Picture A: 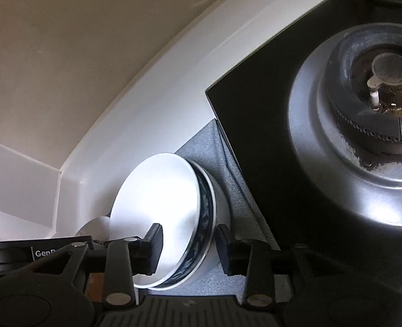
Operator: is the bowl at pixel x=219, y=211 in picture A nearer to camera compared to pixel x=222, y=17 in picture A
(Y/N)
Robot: Y
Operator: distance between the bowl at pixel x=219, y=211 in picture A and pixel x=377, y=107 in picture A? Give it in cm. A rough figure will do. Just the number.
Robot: 14
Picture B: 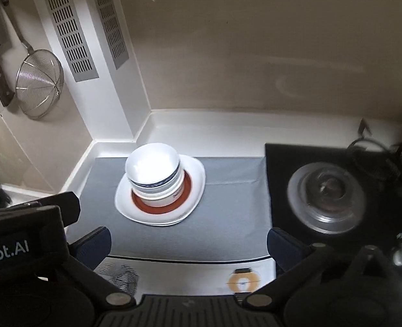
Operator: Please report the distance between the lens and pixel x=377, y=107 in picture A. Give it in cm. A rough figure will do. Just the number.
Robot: 13
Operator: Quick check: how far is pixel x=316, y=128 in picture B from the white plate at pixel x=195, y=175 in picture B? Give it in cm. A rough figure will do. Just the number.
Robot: 41
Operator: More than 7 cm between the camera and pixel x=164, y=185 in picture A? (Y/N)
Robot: Y
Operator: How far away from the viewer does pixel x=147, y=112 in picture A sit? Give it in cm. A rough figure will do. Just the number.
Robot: 40
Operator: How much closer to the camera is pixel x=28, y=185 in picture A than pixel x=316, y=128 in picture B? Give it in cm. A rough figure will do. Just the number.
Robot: 28
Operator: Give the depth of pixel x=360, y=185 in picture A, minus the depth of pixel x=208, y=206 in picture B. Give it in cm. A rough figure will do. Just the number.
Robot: -39
